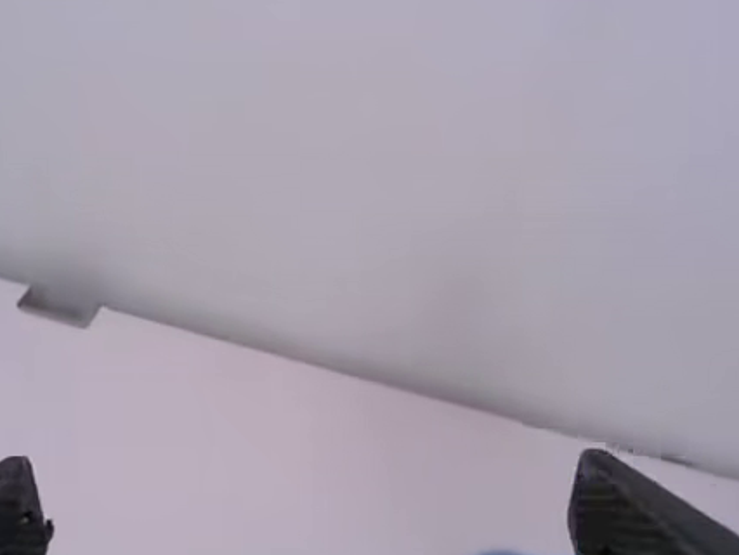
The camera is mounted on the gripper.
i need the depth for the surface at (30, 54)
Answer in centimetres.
48 centimetres.
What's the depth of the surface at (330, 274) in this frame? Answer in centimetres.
58 centimetres.
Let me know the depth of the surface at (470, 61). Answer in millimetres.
463 millimetres.
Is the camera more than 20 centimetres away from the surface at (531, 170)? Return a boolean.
True
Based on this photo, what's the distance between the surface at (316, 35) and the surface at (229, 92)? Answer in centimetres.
8 centimetres.
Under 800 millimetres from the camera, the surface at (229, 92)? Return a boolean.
True
